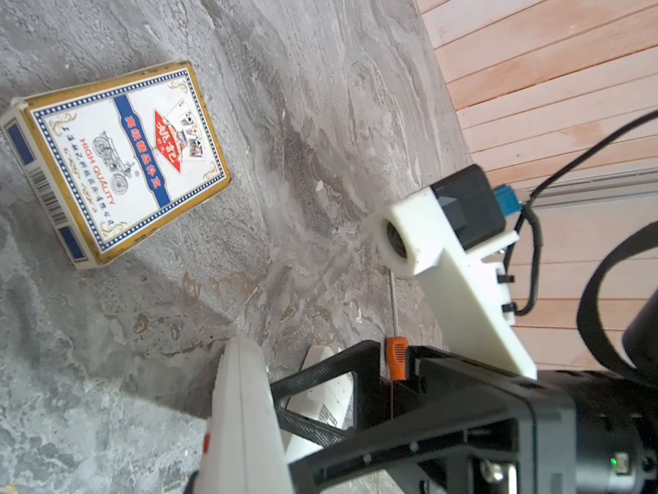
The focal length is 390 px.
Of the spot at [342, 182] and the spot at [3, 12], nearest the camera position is the spot at [3, 12].
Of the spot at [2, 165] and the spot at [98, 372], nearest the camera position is the spot at [2, 165].
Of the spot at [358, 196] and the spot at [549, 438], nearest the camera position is the spot at [549, 438].
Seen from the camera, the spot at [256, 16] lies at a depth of 10.5 inches.
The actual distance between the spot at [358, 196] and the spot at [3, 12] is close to 11.7 inches.
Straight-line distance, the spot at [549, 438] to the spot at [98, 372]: 6.4 inches.
